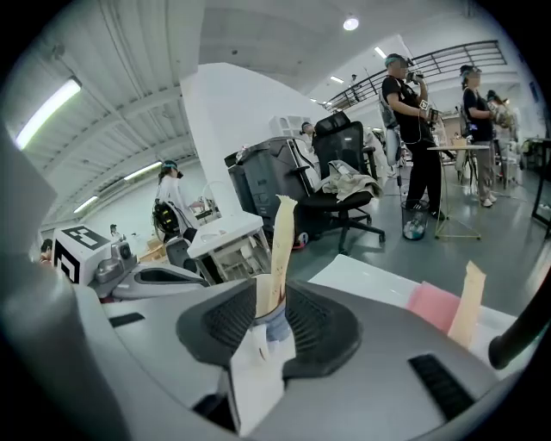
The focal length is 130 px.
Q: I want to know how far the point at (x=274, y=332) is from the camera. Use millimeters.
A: Measured from the camera, the point at (x=274, y=332) is 129 mm away.
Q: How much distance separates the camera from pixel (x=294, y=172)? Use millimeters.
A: The image puts pixel (x=294, y=172) at a depth of 1143 mm.
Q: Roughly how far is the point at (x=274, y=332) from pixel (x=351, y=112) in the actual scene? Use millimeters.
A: The real-world distance between the point at (x=274, y=332) and pixel (x=351, y=112) is approximately 6844 mm.
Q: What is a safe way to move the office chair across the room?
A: Roll it slowly by its backrest.
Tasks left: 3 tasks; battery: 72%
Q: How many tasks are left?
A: There are 3 tasks left.
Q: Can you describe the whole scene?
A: This is a wide fisheye view of a large indoor workspace with white walls and bright ceiling lights. Several people are standing around at tables, and an office chair with cloth draped on it sits near the middle. Grey gripper parts fill the bottom of the view.
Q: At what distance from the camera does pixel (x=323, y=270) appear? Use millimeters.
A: Along the camera's viewing axis, pixel (x=323, y=270) is 270 mm out.
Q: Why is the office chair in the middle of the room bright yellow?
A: The office chair isn't yellow; it is black.
